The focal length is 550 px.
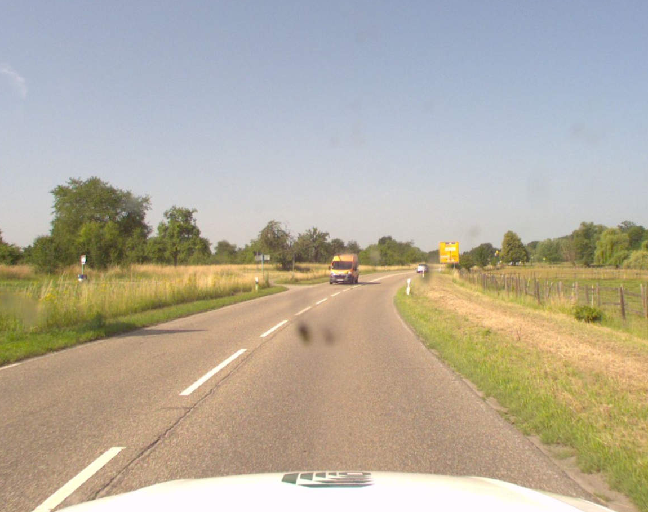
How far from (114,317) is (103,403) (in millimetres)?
11467

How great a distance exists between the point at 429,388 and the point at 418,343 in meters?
4.32

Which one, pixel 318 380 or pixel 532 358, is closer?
pixel 318 380

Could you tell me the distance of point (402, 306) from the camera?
20.9 meters

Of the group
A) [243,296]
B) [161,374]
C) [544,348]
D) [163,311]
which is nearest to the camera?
[161,374]

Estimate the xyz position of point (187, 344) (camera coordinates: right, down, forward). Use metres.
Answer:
(-2.80, 1.81, 11.18)

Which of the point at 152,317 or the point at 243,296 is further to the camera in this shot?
the point at 243,296

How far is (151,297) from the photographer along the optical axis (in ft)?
67.2

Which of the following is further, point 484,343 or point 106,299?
point 106,299

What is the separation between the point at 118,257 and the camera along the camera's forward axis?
5762cm

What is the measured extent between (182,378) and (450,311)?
1302 centimetres

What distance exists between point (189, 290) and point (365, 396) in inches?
776

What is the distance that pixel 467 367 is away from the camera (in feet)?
26.5

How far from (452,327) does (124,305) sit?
1099 centimetres

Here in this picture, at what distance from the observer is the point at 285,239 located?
3043 inches

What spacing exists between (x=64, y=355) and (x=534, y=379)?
315 inches

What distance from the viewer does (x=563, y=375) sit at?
23.8ft

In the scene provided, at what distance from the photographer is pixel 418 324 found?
1418cm

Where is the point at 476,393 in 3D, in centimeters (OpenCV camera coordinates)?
(188, 168, 668)

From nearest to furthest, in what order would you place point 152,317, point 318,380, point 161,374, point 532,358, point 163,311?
point 318,380
point 161,374
point 532,358
point 152,317
point 163,311

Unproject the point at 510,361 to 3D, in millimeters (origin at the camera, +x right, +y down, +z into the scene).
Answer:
(2864, 1610, 8363)

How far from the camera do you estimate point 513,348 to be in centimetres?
1001

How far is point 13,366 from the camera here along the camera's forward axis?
886 centimetres
